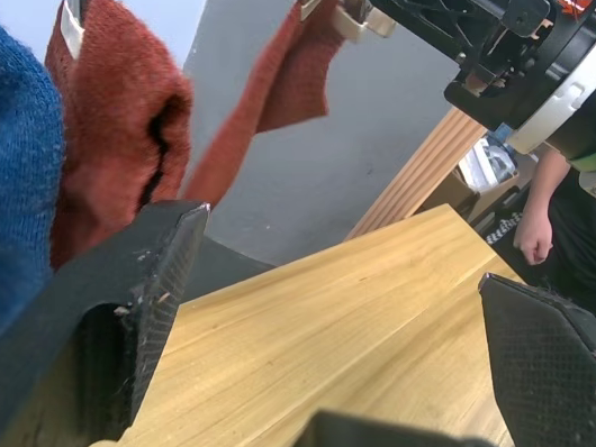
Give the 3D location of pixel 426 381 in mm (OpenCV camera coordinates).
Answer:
(98, 120, 329)

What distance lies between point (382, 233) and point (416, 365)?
164 millimetres

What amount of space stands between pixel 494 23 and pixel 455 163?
37.0cm

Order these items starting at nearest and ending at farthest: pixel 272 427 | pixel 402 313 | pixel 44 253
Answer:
1. pixel 44 253
2. pixel 272 427
3. pixel 402 313

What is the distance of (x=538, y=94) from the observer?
0.14m

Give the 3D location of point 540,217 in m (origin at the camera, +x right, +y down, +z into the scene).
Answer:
(0.501, -0.013, 0.886)

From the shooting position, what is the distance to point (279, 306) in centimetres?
35.3

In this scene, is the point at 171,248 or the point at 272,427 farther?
the point at 272,427

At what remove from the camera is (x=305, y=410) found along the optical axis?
11.36 inches

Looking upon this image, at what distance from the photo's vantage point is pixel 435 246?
469mm

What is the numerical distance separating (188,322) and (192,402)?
0.197ft

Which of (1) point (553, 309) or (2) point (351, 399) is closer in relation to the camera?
(1) point (553, 309)

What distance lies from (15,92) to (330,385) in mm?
261

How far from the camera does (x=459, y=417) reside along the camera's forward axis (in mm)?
310

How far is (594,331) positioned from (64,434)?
0.08 m

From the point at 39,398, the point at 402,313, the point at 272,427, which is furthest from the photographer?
the point at 402,313

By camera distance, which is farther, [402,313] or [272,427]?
[402,313]

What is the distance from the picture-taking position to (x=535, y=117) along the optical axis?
0.15 m

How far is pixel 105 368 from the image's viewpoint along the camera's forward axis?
64 millimetres

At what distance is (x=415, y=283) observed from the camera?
1.355 feet

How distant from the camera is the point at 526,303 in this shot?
0.277 feet

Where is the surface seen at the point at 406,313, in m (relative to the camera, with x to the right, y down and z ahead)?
(0.094, 0.079, 0.379)

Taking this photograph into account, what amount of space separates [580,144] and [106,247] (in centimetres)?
15.8
